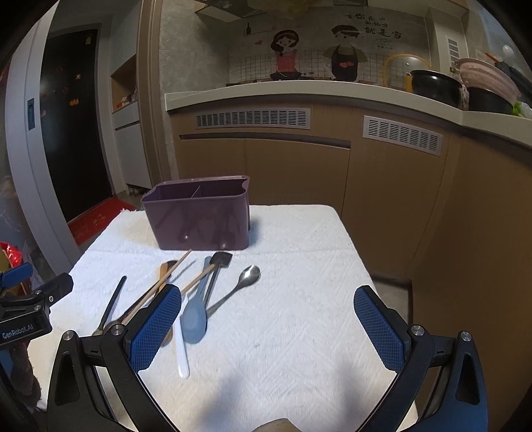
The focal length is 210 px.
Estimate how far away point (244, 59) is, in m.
1.11
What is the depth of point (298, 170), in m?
0.79
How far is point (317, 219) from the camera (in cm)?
43.2
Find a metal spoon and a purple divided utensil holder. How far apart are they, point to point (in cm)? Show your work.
Metal spoon: at (250, 275), depth ≈ 29.3 cm
Purple divided utensil holder: at (193, 213), depth ≈ 31.3 cm
Offset in the image plane ≈ 13.1 cm
Depth offset = 31.3 - 29.3 = 2.0 cm
Total distance = √(offset in the image plane² + depth offset²) = √(13.1² + 2.0²) = 13.3 cm
